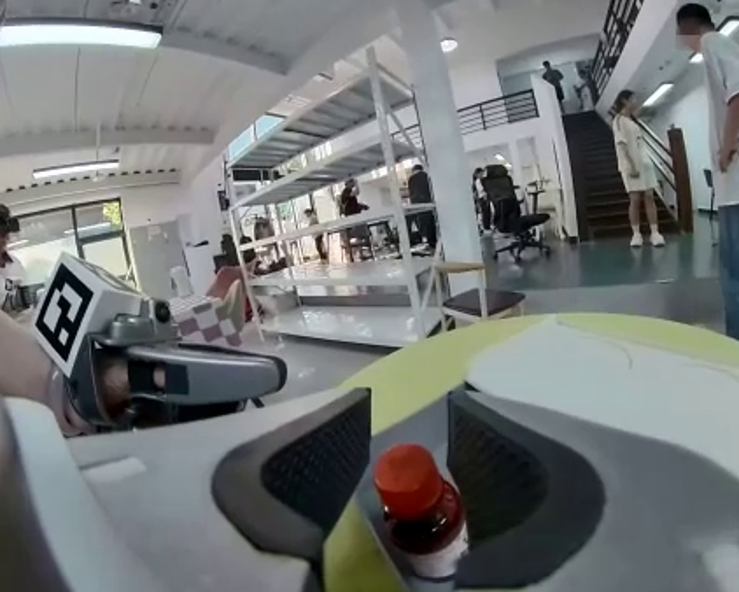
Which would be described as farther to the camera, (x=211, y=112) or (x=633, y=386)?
(x=211, y=112)

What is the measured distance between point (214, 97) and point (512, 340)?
12.463ft

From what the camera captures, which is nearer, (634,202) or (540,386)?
(540,386)

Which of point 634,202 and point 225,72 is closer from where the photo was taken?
point 634,202

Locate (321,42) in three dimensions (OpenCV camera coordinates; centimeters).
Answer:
(-54.8, -229.5, 182.1)

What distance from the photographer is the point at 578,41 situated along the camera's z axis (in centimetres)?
333.6

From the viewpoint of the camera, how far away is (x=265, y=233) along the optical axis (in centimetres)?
610.3

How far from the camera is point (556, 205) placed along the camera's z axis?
2.987m

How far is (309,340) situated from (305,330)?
10.34 inches

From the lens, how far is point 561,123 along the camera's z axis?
2.246 metres

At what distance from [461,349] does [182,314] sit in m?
1.147

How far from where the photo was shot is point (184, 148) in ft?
11.885

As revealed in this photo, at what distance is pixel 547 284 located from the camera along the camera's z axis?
1649 mm

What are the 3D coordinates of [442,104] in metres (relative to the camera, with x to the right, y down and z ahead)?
(0.459, -1.302, 1.468)

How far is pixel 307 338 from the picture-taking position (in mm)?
2666

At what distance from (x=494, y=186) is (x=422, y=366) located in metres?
2.846

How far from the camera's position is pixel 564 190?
2600 mm
